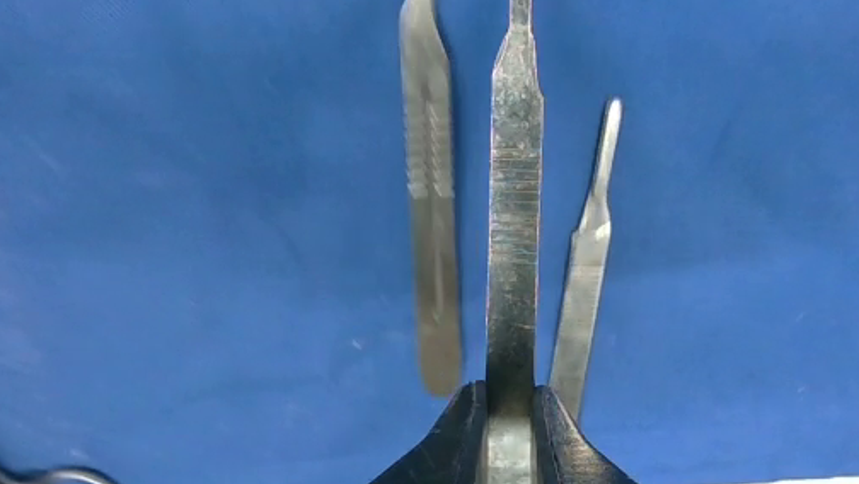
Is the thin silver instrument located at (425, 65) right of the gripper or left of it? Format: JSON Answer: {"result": "left"}
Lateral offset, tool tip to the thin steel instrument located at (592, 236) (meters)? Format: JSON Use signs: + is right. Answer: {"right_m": 0.020}
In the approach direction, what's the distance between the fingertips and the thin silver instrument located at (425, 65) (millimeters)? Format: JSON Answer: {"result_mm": 42}
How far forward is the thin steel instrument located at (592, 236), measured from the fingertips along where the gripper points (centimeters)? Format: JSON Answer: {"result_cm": 4.0}
